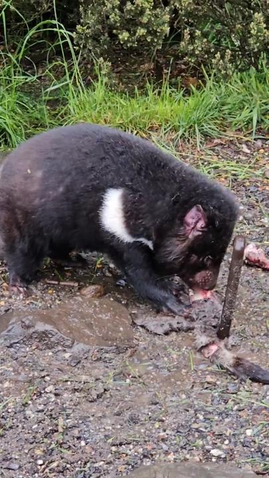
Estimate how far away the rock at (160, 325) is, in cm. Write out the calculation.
Endpoints: (134, 324), (194, 324)
Physical size ≈ 31.8 cm
Size in the image = 194 - 134 = 60 px
Focal length ≈ 710 px
Depth = focal length × physical size / size in the image = 710 × 31.8 / 60 = 376.3 cm
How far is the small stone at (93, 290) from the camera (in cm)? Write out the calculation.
Endpoints: (79, 291), (104, 291)
Physical size ≈ 13.9 cm
Size in the image = 104 - 79 = 25 px
Depth = focal length × physical size / size in the image = 710 × 13.9 / 25 = 394.8 cm
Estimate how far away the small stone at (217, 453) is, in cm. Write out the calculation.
Endpoints: (209, 452), (225, 454)
Physical size ≈ 6.4 cm
Size in the image = √((225 - 209)² + (454 - 452)²) = 16 px
Depth = focal length × physical size / size in the image = 710 × 6.4 / 16 = 284.0 cm
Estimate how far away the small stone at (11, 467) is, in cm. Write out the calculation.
Endpoints: (3, 465), (19, 468)
Physical size ≈ 6.3 cm
Size in the image = √((19 - 3)² + (468 - 465)²) = 16 px
Depth = focal length × physical size / size in the image = 710 × 6.3 / 16 = 279.6 cm
